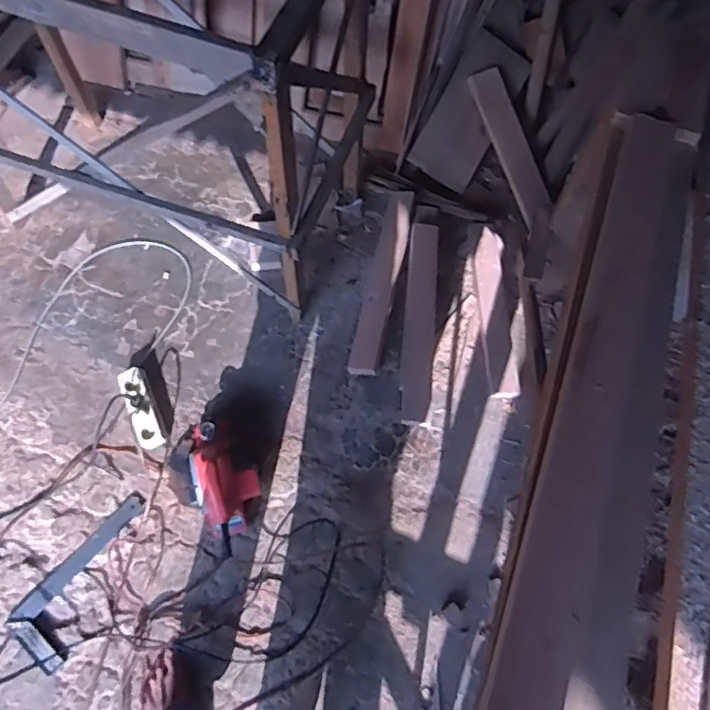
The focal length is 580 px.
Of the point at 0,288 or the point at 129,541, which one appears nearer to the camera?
the point at 129,541

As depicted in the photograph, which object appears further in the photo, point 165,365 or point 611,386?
point 165,365

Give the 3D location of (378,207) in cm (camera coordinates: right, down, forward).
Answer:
(6.8, -42.4, 166.4)

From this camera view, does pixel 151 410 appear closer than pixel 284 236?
No

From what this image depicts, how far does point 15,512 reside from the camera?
1327 millimetres

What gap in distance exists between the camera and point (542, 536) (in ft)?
2.100

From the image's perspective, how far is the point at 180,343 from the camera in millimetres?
1491

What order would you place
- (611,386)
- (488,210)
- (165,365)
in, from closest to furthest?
1. (611,386)
2. (165,365)
3. (488,210)

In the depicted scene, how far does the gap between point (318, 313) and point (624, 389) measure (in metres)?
0.936

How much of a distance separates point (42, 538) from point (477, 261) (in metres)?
1.276

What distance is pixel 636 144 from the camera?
901 millimetres

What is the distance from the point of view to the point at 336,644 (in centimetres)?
122.9

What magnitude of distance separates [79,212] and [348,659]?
1.386 meters

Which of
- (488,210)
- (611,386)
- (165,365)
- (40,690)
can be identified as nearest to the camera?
(611,386)

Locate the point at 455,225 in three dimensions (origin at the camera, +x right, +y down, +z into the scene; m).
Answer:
(0.285, -0.367, 1.639)

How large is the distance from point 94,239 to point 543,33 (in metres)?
1.415

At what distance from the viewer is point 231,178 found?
1.727 m

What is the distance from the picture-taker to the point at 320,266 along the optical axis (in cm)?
163.7

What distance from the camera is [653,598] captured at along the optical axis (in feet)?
2.389

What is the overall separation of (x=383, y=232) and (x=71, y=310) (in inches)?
34.17

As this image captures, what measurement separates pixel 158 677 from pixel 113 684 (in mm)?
97

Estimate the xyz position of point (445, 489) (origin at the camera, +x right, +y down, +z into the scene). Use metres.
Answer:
(0.215, 0.319, 1.371)

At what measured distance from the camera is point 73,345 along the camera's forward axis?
4.897 feet
